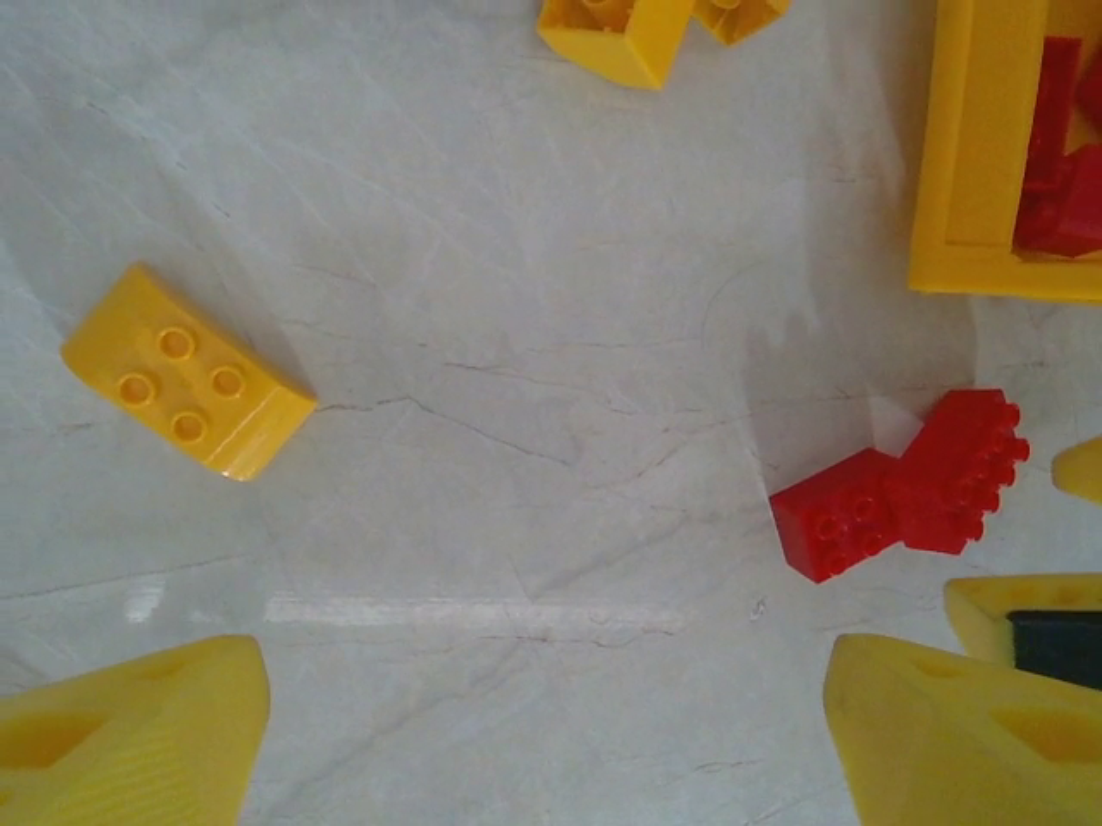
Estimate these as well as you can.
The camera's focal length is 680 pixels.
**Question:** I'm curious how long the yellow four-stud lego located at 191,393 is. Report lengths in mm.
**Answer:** 62 mm end to end.

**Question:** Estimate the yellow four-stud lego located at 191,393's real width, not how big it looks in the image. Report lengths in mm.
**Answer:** Best guess: 33 mm.

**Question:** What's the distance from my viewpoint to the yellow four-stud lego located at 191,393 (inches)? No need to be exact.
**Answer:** 7 in or so.

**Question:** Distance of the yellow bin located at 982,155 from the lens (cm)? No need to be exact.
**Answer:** Maybe 21 cm.

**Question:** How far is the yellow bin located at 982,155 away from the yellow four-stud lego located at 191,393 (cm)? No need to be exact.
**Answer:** About 25 cm apart.

